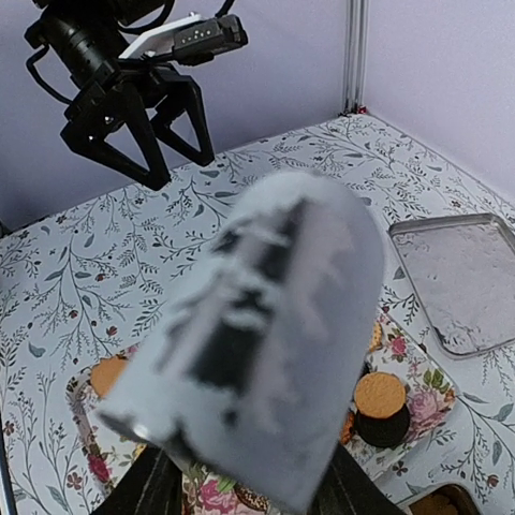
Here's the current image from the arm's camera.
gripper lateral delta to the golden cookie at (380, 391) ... Right by 4 inches.
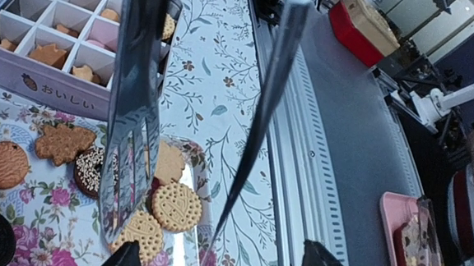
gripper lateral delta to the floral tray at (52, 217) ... Left by 5 inches.
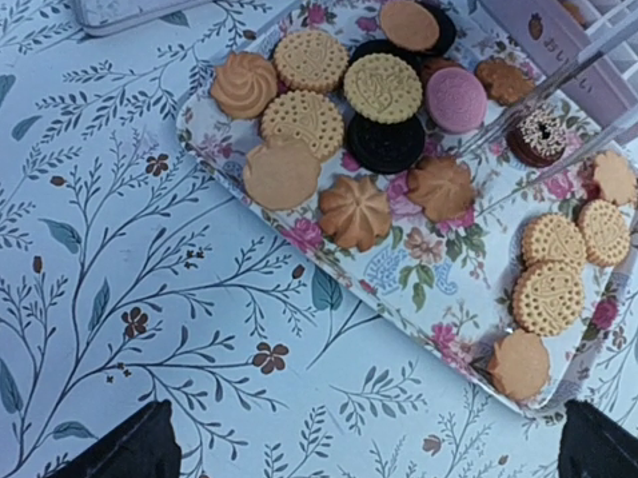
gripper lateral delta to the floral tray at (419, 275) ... Right by 1 inch.
